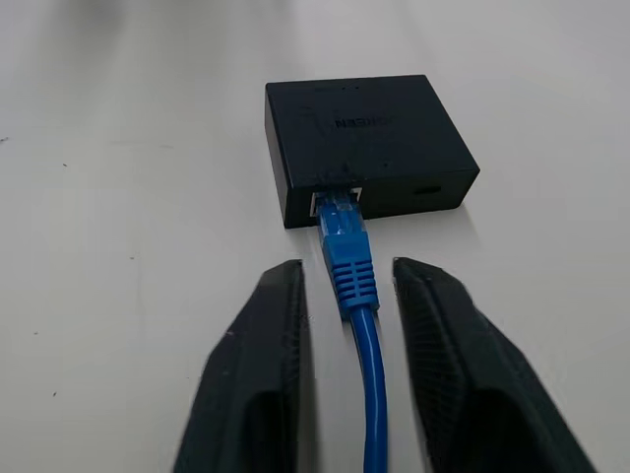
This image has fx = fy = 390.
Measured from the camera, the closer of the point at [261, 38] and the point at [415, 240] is the point at [415, 240].
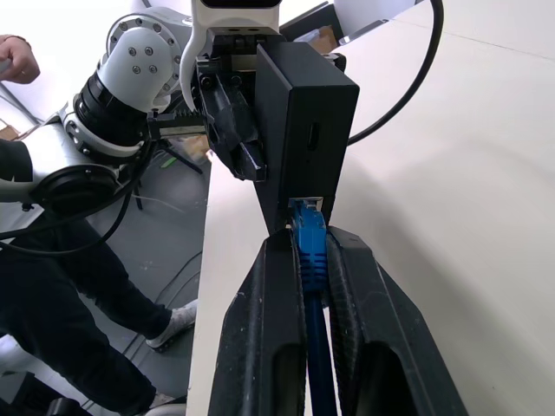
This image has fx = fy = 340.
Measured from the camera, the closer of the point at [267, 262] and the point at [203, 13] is the point at [267, 262].
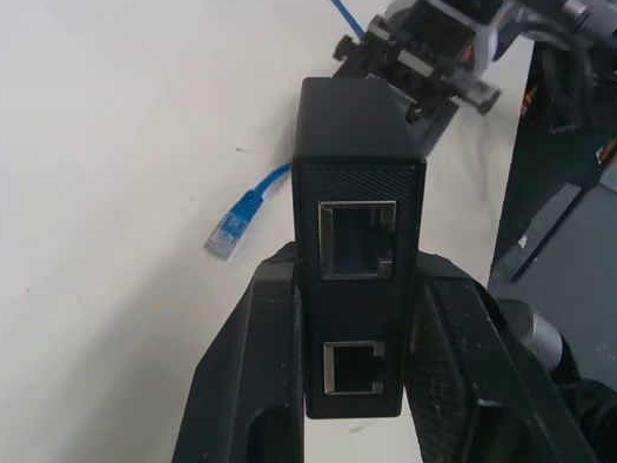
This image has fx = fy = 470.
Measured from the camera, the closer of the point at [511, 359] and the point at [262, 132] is the point at [511, 359].
